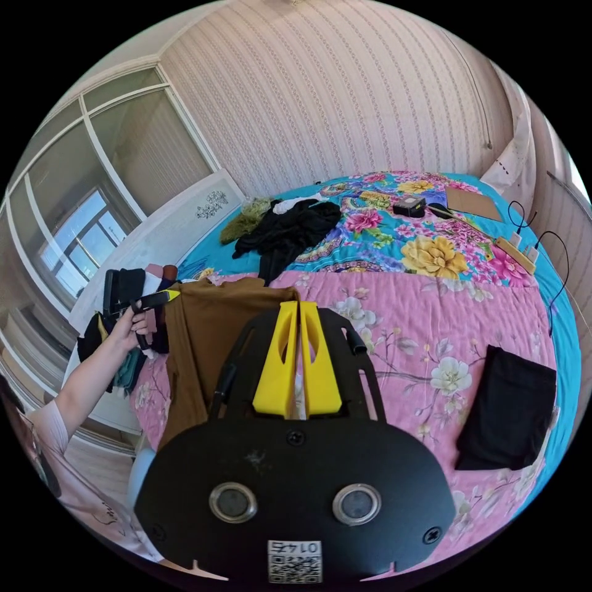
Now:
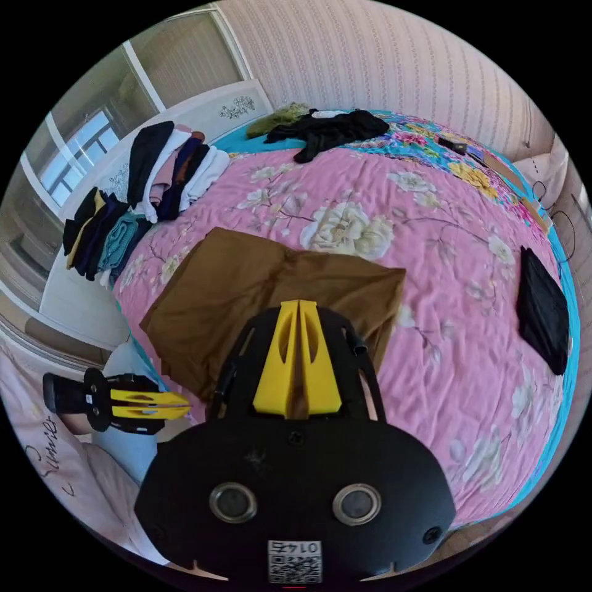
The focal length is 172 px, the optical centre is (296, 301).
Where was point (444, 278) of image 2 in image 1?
hidden
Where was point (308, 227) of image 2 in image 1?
hidden
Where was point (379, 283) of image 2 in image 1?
hidden
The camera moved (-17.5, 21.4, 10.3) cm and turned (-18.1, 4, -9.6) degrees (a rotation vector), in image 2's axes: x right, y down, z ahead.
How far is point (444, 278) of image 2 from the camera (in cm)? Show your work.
In image 1: hidden, so can't triangulate
Estimated depth ≈ 21.2 cm
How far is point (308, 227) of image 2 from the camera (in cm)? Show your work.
In image 1: hidden, so can't triangulate
Estimated depth ≈ 32.3 cm
